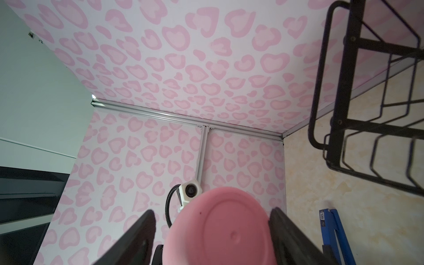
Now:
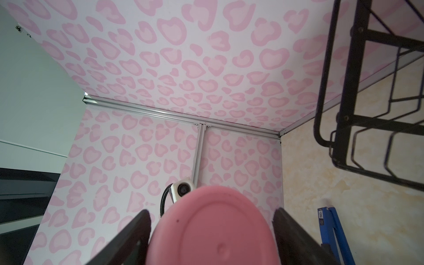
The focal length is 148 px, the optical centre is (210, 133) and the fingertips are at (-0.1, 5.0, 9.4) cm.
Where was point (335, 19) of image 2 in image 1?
[328, 29]
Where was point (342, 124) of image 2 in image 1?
[335, 128]
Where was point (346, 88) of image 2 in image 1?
[339, 94]
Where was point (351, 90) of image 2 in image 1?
[344, 96]
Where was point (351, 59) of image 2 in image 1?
[344, 66]
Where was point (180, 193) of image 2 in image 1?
[188, 193]
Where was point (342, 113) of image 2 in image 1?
[335, 118]
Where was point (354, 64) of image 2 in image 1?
[346, 71]
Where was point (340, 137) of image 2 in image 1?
[333, 140]
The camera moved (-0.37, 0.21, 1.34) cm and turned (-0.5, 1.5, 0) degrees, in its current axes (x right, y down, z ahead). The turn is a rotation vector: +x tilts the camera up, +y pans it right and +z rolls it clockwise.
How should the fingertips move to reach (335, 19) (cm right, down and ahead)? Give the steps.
In image 1: (328, 29)
Lens distortion: small
Without the rotation = (328, 29) rotated by (0.5, -1.5, 0) degrees = (322, 29)
Parallax in x = 322 - 335 = -13 px
Pixels from centre = 322 - 210 = 112 px
Depth = (focal length * move right - pixels from centre * move ahead) / parallax = (148 * (-0.37) - 112 * 1.34) / (-13) = (-54.76 - 150.08) / (-13) = -204.84 / (-13) = 15.8 cm
Right of the camera ≈ 13.4 cm
Down from the camera ≈ -11.4 cm
Offset = (right, down, depth) - fingertips = (13.4, -11.4, 15.8) - (-0.1, 5.0, 9.4) = (13.5, -16.4, 6.4) cm
Would closing now pinch that exact spot? no
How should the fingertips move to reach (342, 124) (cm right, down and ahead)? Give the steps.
In image 1: (335, 128)
Lens distortion: small
Without the rotation = (335, 128) rotated by (0.5, -1.5, 0) degrees = (329, 127)
Parallax in x = 329 - 342 = -13 px
Pixels from centre = 329 - 210 = 119 px
Depth = (focal length * move right - pixels from centre * move ahead) / parallax = (148 * (-0.37) - 119 * 1.34) / (-13) = (-54.76 - 159.46) / (-13) = -214.22 / (-13) = 16.5 cm
Right of the camera = (x - centre x) * depth / focal length = (342 - 210) * 16.5 / 148 = 14.7 cm
Down from the camera = (y - centre y) * depth / focal length = (124 - 133) * 16.5 / 148 = -1.0 cm
Offset = (right, down, depth) - fingertips = (14.7, -1.0, 16.5) - (-0.1, 5.0, 9.4) = (14.8, -6.0, 7.1) cm
Would closing now pinch that exact spot? no
